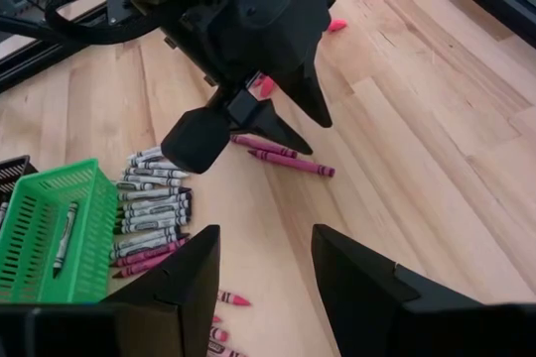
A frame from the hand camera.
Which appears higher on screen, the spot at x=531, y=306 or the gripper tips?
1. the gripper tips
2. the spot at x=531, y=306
1
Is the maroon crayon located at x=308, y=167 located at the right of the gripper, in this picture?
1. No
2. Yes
2
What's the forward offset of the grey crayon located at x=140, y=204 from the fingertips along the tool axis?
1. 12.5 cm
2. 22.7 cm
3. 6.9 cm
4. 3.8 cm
2
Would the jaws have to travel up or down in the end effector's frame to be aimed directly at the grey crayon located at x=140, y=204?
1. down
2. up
1
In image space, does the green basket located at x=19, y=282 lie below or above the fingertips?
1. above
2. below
2
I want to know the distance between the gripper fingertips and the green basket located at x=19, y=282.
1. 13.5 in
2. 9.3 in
1
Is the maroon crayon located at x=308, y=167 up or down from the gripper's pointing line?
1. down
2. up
1
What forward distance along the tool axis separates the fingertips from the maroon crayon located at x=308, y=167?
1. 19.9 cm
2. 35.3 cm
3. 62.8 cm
1
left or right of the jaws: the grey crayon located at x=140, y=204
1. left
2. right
1
